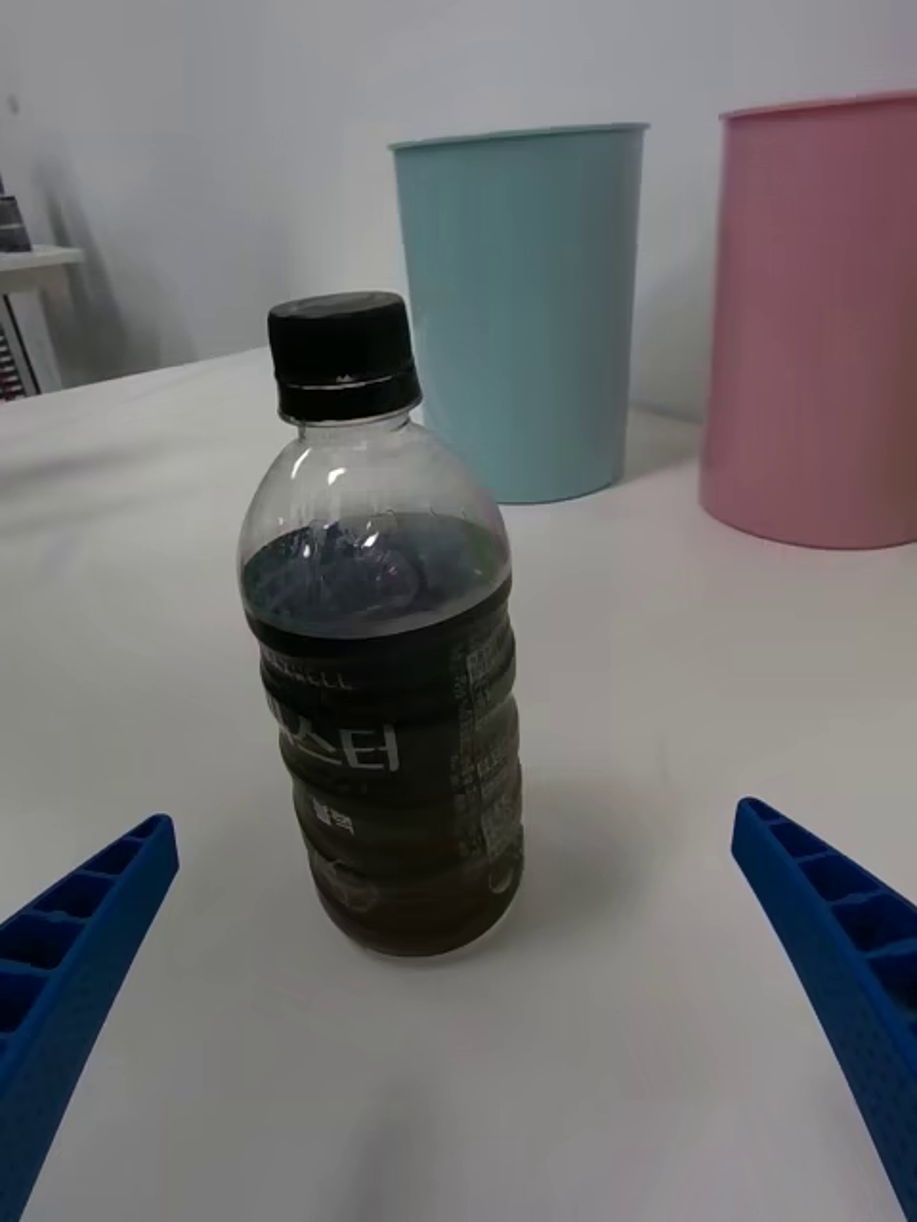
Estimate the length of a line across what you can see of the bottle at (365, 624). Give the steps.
Actual size ≈ 6.2 cm
Edges: (252, 630), (509, 618)
Size in pixels = √((509 - 252)² + (630 - 618)²) = 257 px
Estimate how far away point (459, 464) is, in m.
0.18
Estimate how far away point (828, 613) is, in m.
0.37
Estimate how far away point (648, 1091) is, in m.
0.19
